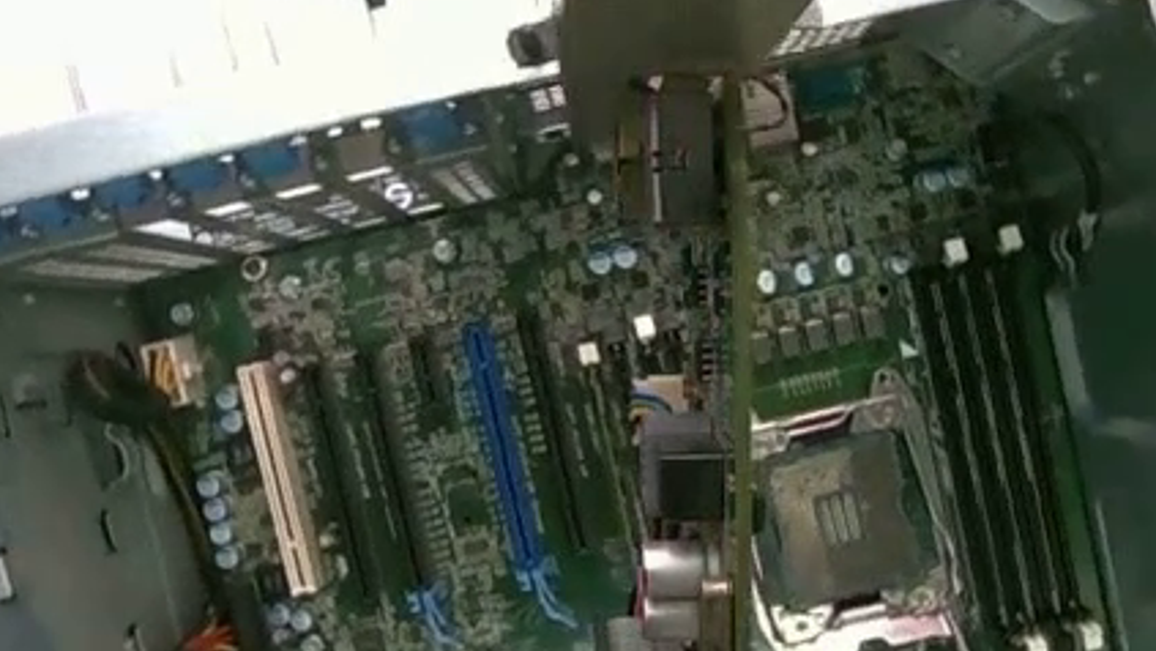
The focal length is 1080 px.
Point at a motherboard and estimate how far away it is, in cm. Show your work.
Location: (419, 400)
Opposite edges: (208, 541), (1065, 429)
Size in the image = √((1065 − 208)² + (541 − 429)²) = 864 px
Real size ≈ 32.0 cm
Depth = focal length × real size / size in the image = 1080 × 32.0 / 864 = 40.0 cm
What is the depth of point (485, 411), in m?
0.393
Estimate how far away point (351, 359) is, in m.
0.400
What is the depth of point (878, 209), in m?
0.397
